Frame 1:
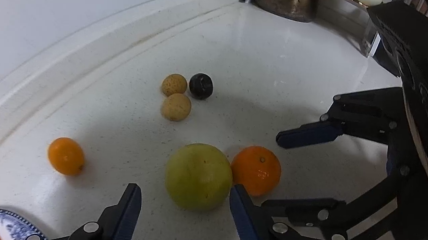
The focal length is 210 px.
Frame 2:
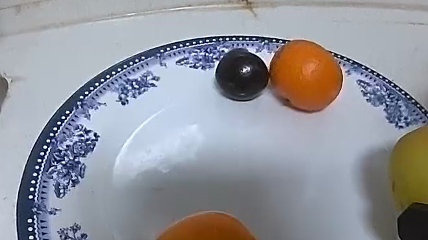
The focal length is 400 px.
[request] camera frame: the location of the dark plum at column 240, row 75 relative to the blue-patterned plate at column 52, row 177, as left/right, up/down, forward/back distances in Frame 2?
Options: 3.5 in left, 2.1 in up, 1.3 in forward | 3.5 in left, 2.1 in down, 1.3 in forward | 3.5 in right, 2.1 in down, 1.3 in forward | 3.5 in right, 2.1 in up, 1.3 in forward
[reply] 3.5 in right, 2.1 in up, 1.3 in forward
